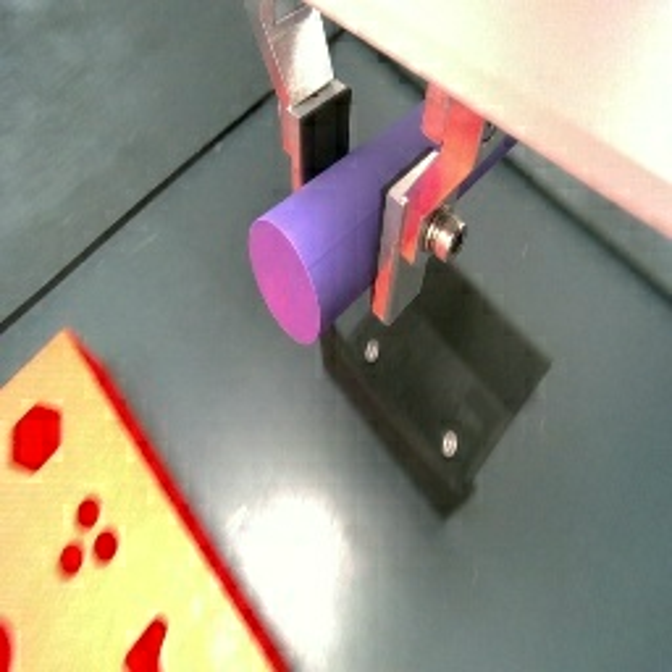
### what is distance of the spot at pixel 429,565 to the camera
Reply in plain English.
From where the picture was taken, the spot at pixel 429,565 is about 27.3 centimetres away.

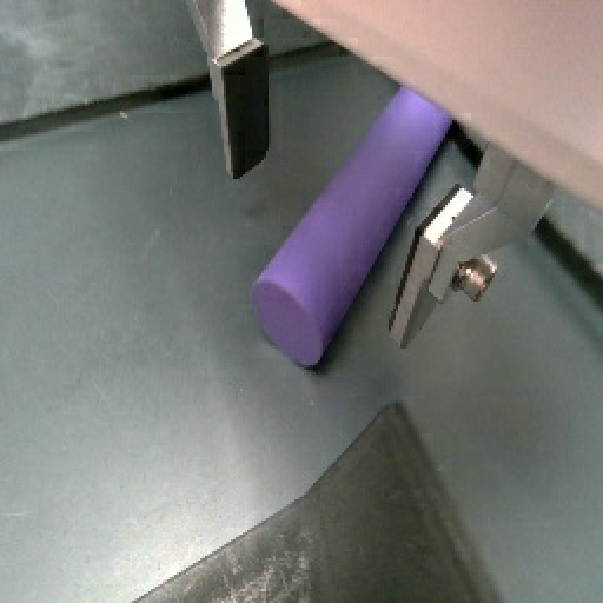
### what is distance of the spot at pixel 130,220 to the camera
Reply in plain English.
From where the picture was taken, the spot at pixel 130,220 is about 18.6 centimetres away.

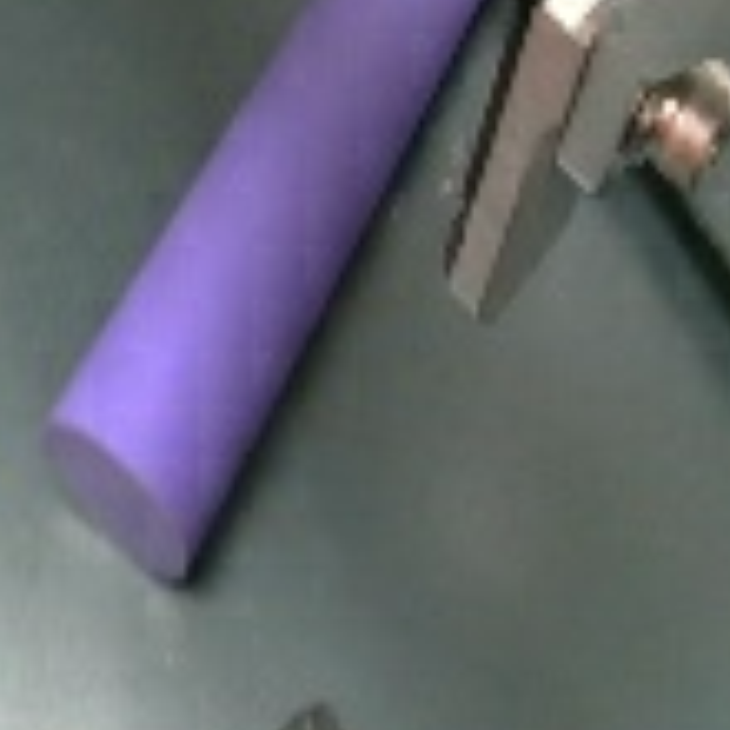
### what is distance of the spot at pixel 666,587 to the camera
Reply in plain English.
From where the picture was taken, the spot at pixel 666,587 is about 21.7 centimetres away.

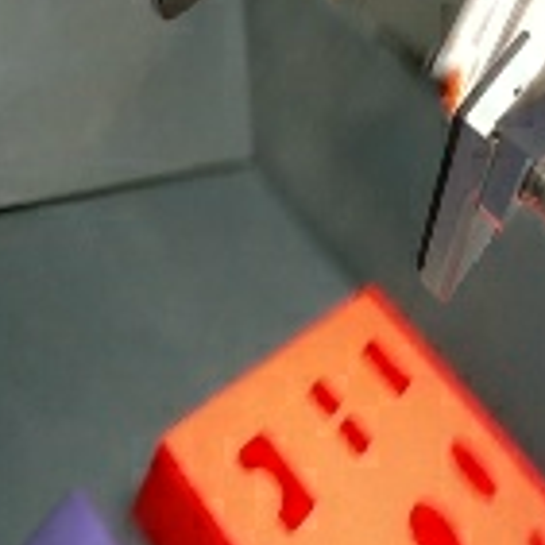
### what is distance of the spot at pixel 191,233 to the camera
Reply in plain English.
From where the picture was taken, the spot at pixel 191,233 is about 50.3 centimetres away.

